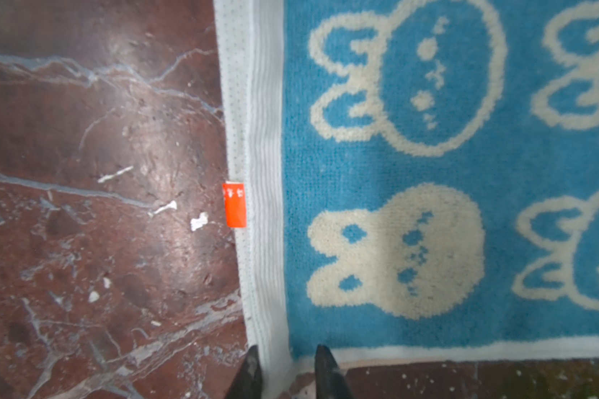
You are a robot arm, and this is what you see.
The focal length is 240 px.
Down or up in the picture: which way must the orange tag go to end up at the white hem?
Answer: Down.
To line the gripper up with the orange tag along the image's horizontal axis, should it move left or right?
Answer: Left.
